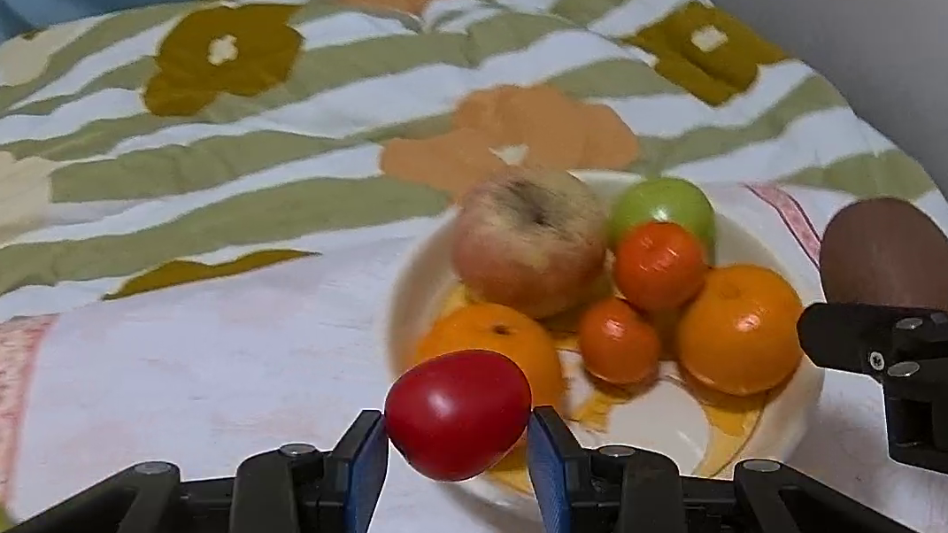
With fingers that open to 7 cm, is the small red tomato near <458, 410> too wide for the gripper to close around it? Return JSON.
Answer:
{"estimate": false}
The camera is staying still. Which way should the white plate near <665, 421> move so it's centred from side to side in the photo? Return JSON.
Answer:
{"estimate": "left"}
In this wrist-camera shot, is the white plate near <665, 421> to the right or the left of the small red tomato near <458, 410>? Return JSON.
Answer:
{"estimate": "right"}
Is the pale red apple near <532, 230> closer to the camera than the small red tomato near <458, 410>? Answer closer if so, farther if not. Return JSON.
Answer:
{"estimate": "farther"}
To place the small red tomato near <458, 410> at the pale red apple near <532, 230>, would a person move it down or up in the picture? Return JSON.
Answer:
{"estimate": "up"}
In this photo, which way must the green apple near <665, 198> travel vertically to reach the white plate near <665, 421>: up or down? Return JSON.
Answer:
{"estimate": "down"}
